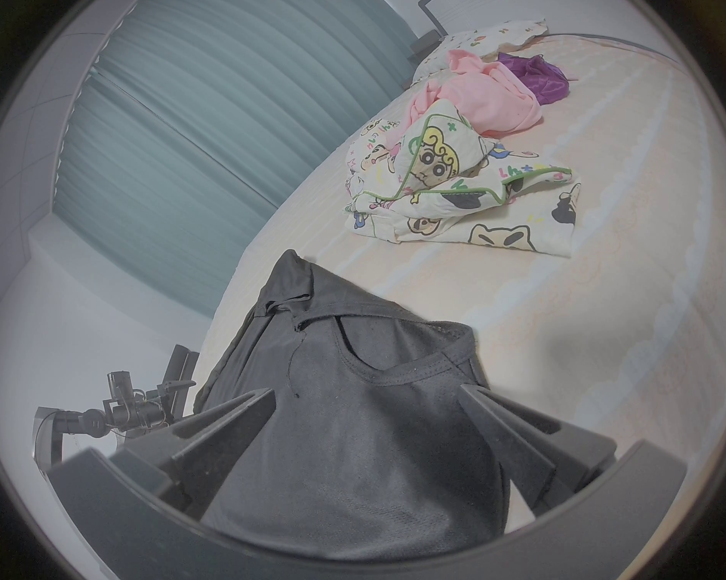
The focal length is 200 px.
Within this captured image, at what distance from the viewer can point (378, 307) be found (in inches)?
6.02

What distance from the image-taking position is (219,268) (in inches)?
66.13

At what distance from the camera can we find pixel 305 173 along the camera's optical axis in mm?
1342

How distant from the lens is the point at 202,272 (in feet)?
5.416

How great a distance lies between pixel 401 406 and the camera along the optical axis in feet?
0.358

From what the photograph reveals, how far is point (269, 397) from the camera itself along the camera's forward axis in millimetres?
83

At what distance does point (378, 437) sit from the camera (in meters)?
0.106

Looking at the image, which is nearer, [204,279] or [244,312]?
[244,312]

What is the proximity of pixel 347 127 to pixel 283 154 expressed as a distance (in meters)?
0.495

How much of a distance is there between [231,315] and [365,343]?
56.5 centimetres

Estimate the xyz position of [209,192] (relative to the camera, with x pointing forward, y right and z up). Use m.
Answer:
(1.221, -1.196, 0.766)

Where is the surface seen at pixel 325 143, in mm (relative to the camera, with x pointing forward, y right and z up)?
(1226, -267, 1058)

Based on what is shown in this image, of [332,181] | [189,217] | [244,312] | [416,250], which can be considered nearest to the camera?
[416,250]

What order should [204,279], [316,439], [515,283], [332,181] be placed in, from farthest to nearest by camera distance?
[204,279]
[332,181]
[316,439]
[515,283]

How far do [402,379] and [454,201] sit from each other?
12.3 cm

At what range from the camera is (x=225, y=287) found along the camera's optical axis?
183.9 cm

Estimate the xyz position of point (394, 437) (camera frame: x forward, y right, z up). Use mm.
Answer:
(100, 19, -86)

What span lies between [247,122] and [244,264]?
3.397ft

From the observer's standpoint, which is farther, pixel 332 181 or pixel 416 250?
pixel 332 181

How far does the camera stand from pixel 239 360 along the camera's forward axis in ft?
0.998

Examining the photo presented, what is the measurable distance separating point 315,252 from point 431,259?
0.219 metres

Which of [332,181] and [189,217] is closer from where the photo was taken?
[332,181]

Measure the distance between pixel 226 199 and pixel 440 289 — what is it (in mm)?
1775
